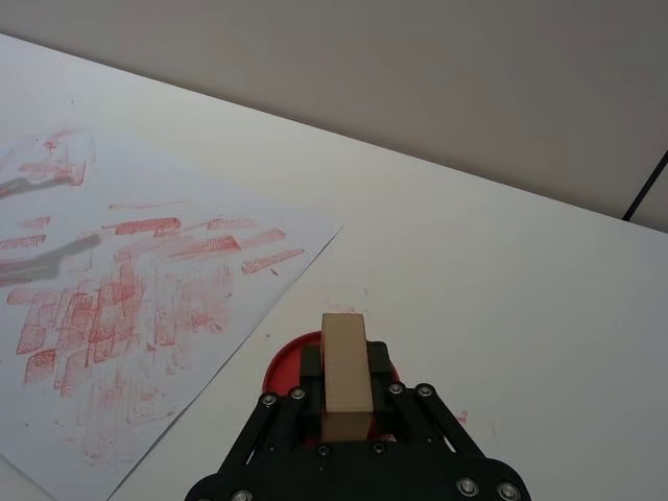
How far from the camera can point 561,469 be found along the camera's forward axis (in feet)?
0.592

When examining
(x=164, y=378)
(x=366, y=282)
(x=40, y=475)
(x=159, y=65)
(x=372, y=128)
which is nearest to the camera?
(x=40, y=475)

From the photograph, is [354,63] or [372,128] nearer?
[354,63]

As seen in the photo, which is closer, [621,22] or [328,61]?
[621,22]

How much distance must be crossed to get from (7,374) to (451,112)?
352mm

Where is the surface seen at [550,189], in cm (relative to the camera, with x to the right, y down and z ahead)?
(18.5, -5.3, 35.1)

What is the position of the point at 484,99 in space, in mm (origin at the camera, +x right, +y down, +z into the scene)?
(122, -124, 336)

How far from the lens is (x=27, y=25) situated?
0.525 m

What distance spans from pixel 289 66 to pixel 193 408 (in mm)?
326

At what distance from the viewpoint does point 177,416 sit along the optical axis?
18.8 cm

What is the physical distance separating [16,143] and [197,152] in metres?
0.158

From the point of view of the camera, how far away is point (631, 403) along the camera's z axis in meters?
0.206

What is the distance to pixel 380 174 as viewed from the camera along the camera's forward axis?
13.53 inches

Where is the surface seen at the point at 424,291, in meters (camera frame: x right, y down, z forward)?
(0.055, 0.026, 0.255)

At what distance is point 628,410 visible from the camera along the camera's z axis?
20.3 cm

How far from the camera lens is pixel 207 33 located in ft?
1.368

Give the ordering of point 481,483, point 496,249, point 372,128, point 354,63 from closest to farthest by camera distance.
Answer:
point 481,483, point 496,249, point 354,63, point 372,128

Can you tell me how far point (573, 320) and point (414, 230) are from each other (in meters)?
0.115

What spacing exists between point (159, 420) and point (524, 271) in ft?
0.759

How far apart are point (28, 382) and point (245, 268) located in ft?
0.405

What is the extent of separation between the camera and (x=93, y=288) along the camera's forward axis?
0.242 metres

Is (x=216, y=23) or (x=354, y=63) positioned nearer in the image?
(x=354, y=63)

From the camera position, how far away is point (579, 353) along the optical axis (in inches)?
8.96
